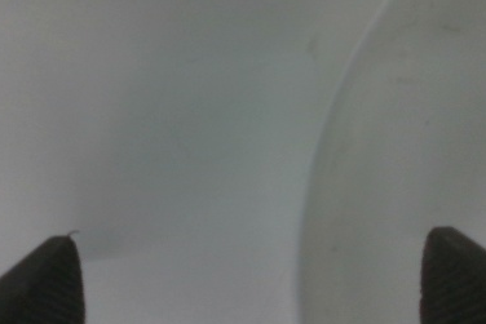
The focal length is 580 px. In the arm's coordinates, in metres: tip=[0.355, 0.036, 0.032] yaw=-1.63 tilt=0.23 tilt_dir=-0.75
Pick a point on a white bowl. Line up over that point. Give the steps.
White bowl: at (484, 138)
Spot straight below the gripper: (239, 248)
Gap right in the picture ≈ 0.058 m
Gap up in the picture ≈ 0.023 m
Picture right, in the arm's axes = (cos(yaw), sin(yaw)) = (cos(-1.63), sin(-1.63)) = (-0.059, -0.998)
Picture up, in the arm's axes = (-sin(yaw), cos(yaw)) = (0.998, -0.059)
Move = gap right × picture right + gap up × picture up = 0.058 × (-0.059, -0.998) + 0.023 × (0.998, -0.059) = (0.020, -0.059) m
Goal = tip + move = (0.355, 0.036) + (0.020, -0.059) = (0.375, -0.023) m
Distance to move = √(0.020² + (-0.059)²) = 0.062 m
Already lined up (within 0.02 m)? 0.062 ≥ 0.02, so no
